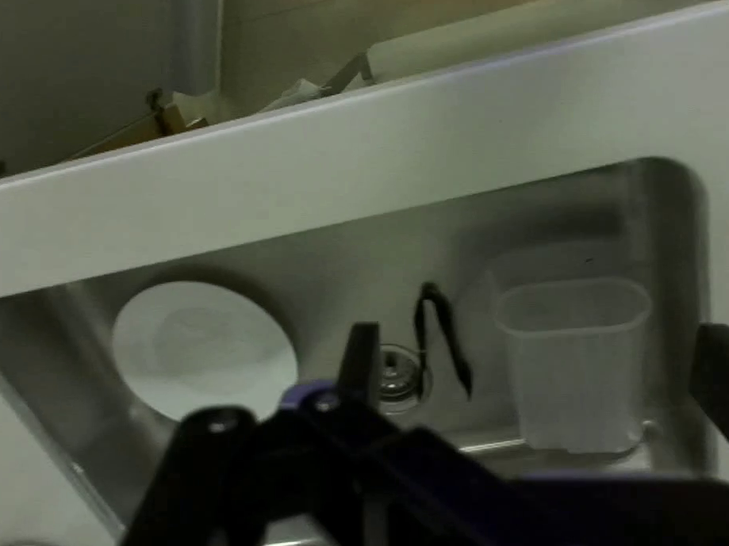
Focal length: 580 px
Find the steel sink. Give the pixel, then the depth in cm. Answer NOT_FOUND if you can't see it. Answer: x=366, y=257, 68.6cm
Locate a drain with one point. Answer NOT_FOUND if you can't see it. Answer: x=393, y=376
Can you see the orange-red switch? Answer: No.
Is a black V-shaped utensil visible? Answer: Yes.
